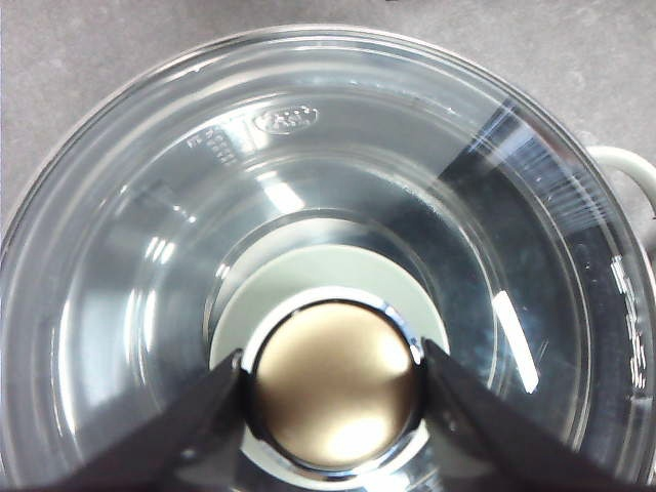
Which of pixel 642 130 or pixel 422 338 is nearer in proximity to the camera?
pixel 422 338

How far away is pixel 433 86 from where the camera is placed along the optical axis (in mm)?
181

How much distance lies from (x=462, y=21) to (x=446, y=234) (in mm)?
175

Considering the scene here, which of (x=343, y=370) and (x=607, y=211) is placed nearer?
(x=343, y=370)

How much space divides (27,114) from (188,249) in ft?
0.566

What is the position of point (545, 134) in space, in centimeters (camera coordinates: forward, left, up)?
(17.6, -7.7, 4.2)

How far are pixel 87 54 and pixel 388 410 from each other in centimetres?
32.0

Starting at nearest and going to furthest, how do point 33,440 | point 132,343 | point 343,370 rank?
1. point 343,370
2. point 33,440
3. point 132,343

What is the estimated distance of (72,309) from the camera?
178 mm

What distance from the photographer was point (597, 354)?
0.185 m

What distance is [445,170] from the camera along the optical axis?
0.213 meters

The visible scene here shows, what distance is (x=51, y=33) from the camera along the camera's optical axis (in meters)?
0.313

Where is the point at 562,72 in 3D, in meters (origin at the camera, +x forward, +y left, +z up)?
(0.328, -0.155, 0.121)

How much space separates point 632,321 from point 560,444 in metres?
0.120

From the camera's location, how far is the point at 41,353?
0.172 m

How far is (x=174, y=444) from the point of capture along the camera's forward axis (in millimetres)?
82

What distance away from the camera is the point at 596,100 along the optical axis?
1.072 ft

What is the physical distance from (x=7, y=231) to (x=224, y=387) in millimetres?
115

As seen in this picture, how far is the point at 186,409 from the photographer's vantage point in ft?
0.306

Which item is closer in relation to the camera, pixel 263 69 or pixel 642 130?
pixel 263 69

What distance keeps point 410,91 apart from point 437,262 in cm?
10.2

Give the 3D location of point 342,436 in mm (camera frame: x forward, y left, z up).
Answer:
(108, 0, -44)

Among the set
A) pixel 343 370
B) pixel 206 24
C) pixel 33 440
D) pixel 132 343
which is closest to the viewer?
pixel 343 370
